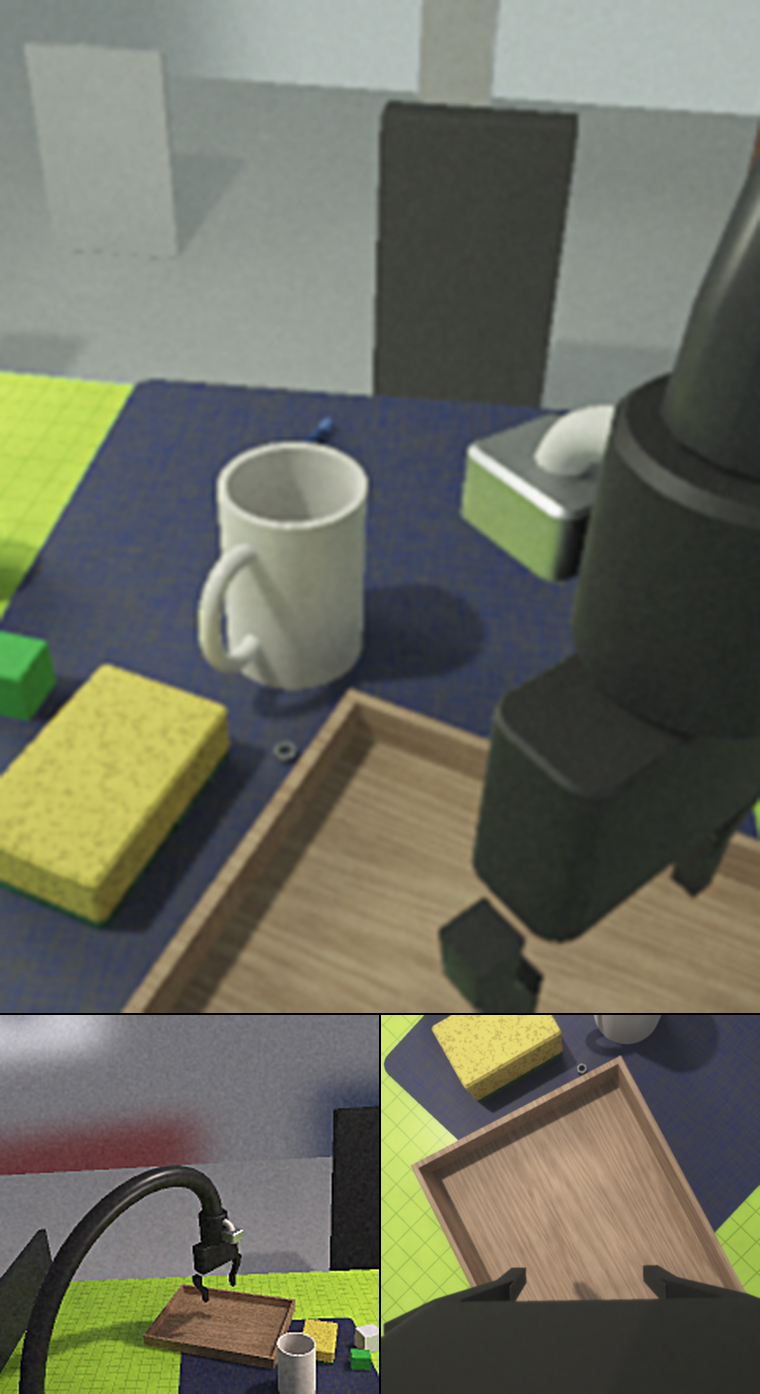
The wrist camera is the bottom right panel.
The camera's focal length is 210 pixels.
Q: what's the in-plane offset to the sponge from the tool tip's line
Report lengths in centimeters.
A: Left by 8.0 centimetres and up by 19.7 centimetres
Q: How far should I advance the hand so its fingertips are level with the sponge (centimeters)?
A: ~5.9 centimetres
